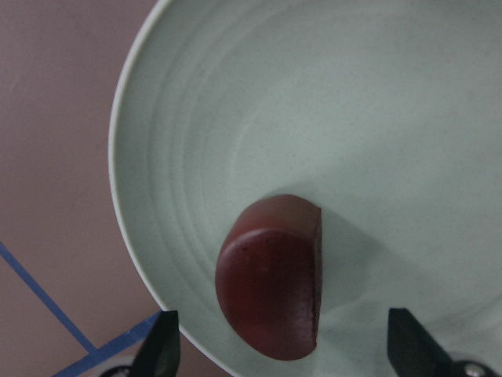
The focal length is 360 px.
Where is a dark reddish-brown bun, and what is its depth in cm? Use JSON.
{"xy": [275, 276], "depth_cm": 12.9}
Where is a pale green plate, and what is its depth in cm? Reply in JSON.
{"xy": [353, 118], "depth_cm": 13.7}
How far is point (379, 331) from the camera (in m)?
0.166
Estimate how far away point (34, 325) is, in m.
0.255
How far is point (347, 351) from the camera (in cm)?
17.2
